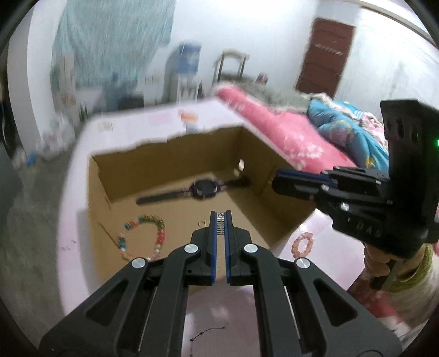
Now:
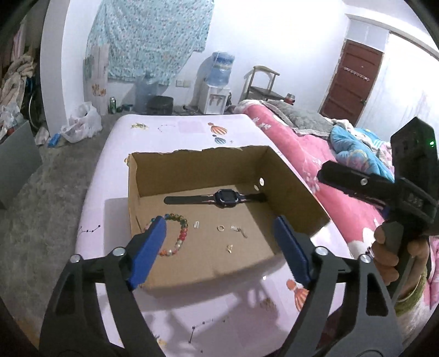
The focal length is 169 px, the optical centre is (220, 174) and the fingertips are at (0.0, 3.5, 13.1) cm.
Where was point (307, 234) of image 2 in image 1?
[299, 219]
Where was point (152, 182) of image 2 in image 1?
[120, 183]
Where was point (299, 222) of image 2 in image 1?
[289, 206]
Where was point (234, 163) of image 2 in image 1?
[207, 149]
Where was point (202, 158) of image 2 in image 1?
[170, 148]
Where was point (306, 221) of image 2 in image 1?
[296, 204]
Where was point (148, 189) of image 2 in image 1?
[117, 192]
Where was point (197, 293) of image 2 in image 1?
[188, 301]
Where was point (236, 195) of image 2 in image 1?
[215, 185]
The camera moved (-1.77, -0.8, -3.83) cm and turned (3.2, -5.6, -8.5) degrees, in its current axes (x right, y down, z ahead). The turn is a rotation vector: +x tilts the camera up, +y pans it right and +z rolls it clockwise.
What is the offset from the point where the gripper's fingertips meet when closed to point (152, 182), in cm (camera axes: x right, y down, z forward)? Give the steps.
In image 1: (120, 183)
Lens distortion: too large to triangulate
Depth: about 30.9 cm
Right of the camera: about -13.2 cm
Down from the camera: about 1.4 cm
Offset = (right, down, depth) - fingertips = (-13.2, 1.4, 30.9) - (0.0, 3.5, 13.1) = (-13.2, -2.1, 17.8) cm
Between the fingers? no
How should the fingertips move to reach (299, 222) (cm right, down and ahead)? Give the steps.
In image 1: (289, 206)
Lens distortion: too large to triangulate
Depth: about 29.9 cm
Right of the camera: about 15.7 cm
Down from the camera: about 9.5 cm
Offset = (right, down, depth) - fingertips = (15.7, 9.5, 29.9) - (0.0, 3.5, 13.1) = (15.7, 6.0, 16.8) cm
Between the fingers? no
